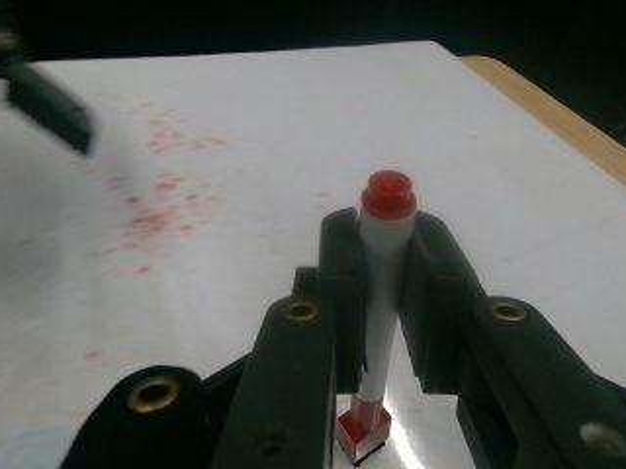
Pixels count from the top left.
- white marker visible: Yes.
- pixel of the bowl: Not in the image.
